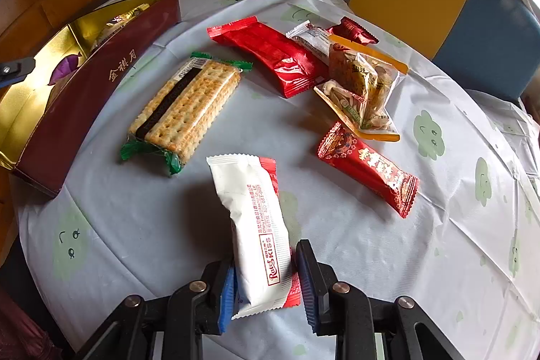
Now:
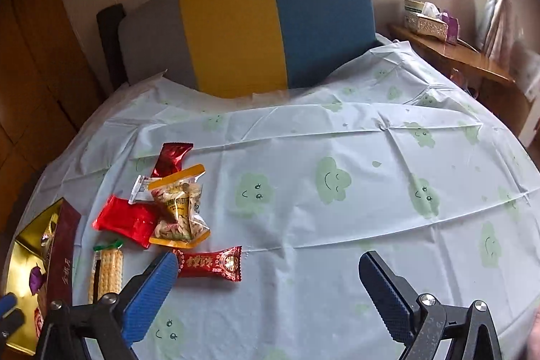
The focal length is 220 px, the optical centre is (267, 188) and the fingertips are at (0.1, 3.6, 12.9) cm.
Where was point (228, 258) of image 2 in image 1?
[405, 184]
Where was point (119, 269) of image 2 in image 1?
[224, 98]
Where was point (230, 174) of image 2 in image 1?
[411, 98]
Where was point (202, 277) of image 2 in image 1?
[362, 183]
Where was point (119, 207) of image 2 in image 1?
[263, 31]
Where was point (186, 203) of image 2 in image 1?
[376, 88]
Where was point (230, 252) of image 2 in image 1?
[409, 177]
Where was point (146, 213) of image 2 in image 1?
[305, 61]
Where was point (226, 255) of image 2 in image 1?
[404, 178]
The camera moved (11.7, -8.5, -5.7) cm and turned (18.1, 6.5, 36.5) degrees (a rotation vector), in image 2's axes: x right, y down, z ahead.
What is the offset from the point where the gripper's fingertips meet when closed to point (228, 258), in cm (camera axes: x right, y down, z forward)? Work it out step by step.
In image 1: (405, 184)
Lens distortion: too large to triangulate
Estimated depth ~ 20.8 cm
Right of the camera ~ -3.9 cm
Down from the camera ~ 7.0 cm
Offset = (right, down, depth) - fingertips = (-3.9, 7.0, 20.8) - (0.1, 3.6, 12.9) = (-4.0, 3.4, 7.9) cm
Between the fingers? no
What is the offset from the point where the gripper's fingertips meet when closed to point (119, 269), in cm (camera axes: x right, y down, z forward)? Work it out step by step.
In image 1: (224, 98)
Lens distortion: too large to triangulate
Estimated depth ~ 21.4 cm
Right of the camera ~ -18.4 cm
Down from the camera ~ 10.1 cm
Offset = (right, down, depth) - fingertips = (-18.4, 10.1, 21.4) - (0.1, 3.6, 12.9) = (-18.5, 6.5, 8.5) cm
Between the fingers? no
